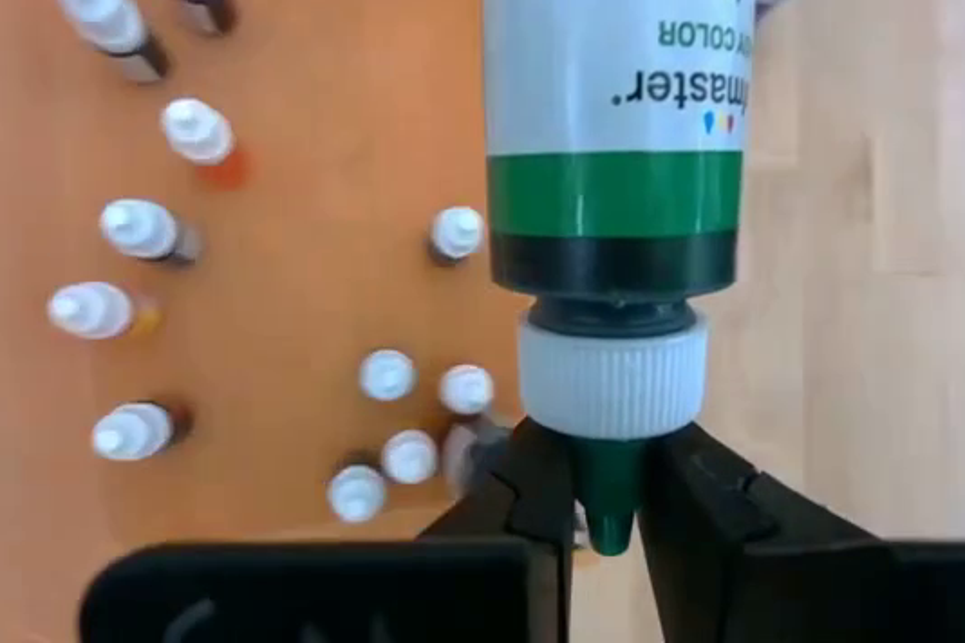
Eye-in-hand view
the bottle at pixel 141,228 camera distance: 18 centimetres.
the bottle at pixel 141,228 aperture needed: 2 centimetres.
